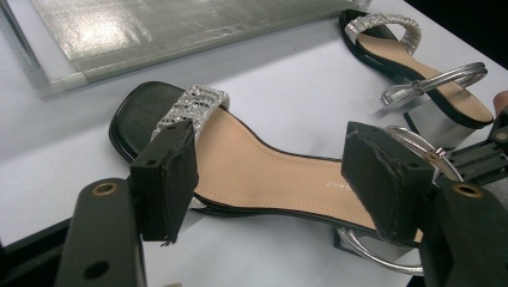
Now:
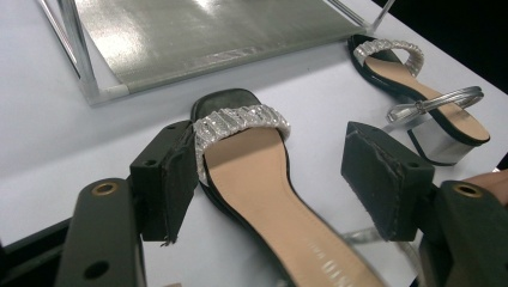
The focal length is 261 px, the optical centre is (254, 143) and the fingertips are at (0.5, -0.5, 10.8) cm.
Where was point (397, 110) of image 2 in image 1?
[392, 91]
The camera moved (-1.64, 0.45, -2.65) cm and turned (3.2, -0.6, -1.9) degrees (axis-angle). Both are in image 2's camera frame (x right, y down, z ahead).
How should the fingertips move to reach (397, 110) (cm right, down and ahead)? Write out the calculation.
Same point in image 1: (392, 91)
Lens distortion: small
With the camera's turn undone = (392, 91) rotated by (-3.2, 0.6, 1.9) degrees = (396, 110)
Shift in x = 396 - 397 = -1 px, too small to triangulate
Estimated depth ≈ 29.5 cm
Right of the camera ≈ 16.3 cm
Down from the camera ≈ -3.8 cm
Offset = (right, down, depth) - fingertips = (16.3, -3.8, 29.5) - (0.5, -0.5, 10.8) = (15.8, -3.3, 18.7) cm
Between the fingers? no
